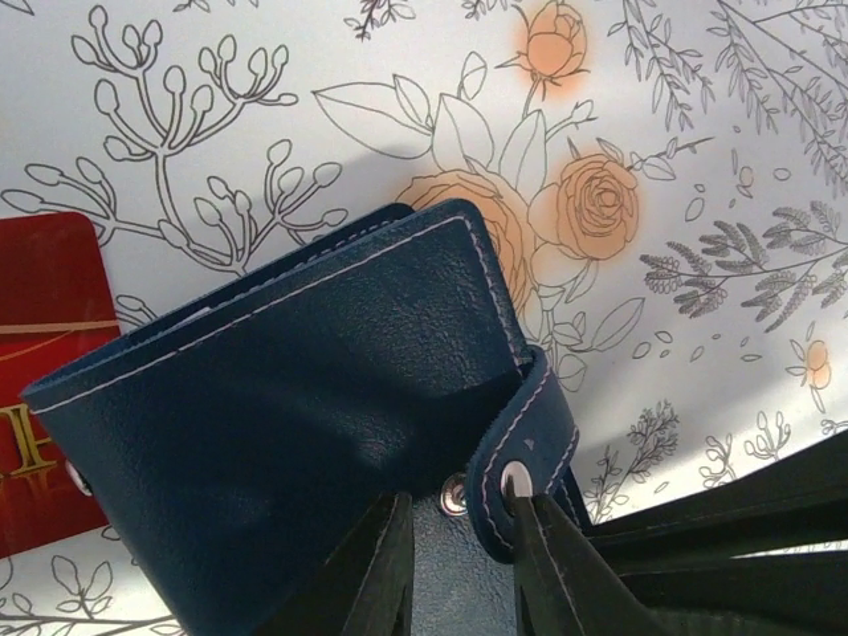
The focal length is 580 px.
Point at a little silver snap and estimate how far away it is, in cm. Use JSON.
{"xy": [451, 486], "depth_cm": 10.9}
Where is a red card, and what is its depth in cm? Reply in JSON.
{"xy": [1, 304], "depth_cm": 9.1}
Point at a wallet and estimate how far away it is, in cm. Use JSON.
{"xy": [342, 383], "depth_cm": 9.8}
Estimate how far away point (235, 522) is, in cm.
9.3
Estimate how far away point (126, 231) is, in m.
0.098
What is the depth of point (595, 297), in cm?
14.5
